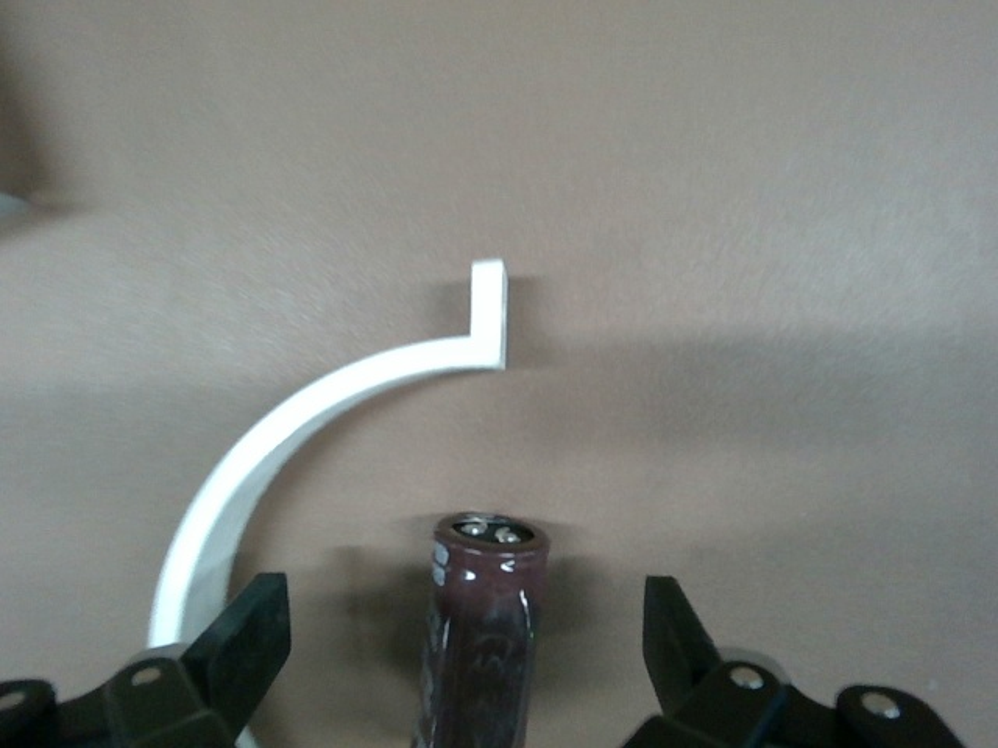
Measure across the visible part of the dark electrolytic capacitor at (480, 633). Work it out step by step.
Actual span: about 2.6 cm
Edges: (429, 628), (534, 639)
Apparent span = sqrt((534 - 429)^2 + (639 - 628)^2) = 106 px
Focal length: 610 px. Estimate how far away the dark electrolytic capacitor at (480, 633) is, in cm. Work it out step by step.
Distance from the camera = focal length * actual span / apparent span = 610 * 2.6 / 106 = 15.0 cm
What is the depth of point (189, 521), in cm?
14.6
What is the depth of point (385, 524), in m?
0.17
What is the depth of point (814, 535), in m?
0.17
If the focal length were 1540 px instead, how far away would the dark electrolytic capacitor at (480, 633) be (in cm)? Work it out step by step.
Distance from the camera = focal length * actual span / apparent span = 1540 * 2.6 / 106 = 37.8 cm
